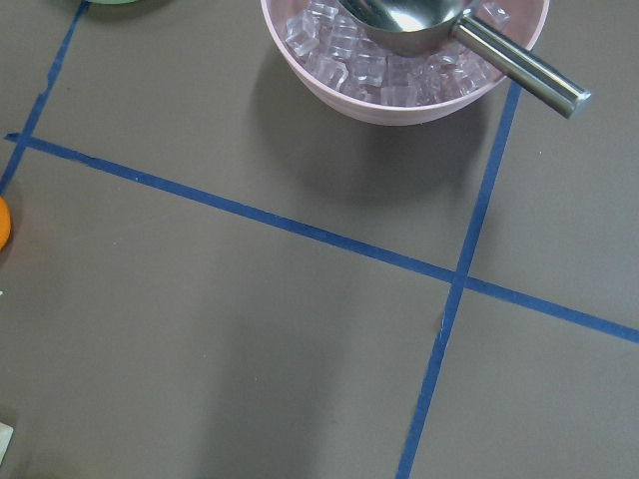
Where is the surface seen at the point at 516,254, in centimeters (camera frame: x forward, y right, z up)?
(37.6, 15.9, -1.4)

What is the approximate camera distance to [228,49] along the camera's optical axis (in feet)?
1.361

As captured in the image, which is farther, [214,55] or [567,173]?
[214,55]

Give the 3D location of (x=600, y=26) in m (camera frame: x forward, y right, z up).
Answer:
(0.405, 0.247, 0.187)

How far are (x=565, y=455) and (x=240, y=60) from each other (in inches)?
16.53

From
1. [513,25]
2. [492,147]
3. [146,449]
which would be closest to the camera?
[513,25]

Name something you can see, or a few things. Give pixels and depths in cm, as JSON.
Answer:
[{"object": "orange", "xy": [3, 222], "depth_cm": 37.9}]

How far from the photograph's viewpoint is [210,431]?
0.363 m

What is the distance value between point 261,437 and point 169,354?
9.9cm

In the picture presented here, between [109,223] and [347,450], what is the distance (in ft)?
0.888

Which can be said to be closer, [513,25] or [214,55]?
[513,25]

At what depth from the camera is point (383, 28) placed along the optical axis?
0.301 metres

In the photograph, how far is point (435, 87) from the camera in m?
0.342

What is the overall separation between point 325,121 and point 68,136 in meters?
0.228

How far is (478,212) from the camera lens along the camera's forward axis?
0.382 metres

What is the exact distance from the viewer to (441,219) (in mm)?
383

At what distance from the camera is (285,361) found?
36.9 cm

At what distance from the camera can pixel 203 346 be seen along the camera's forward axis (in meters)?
0.374
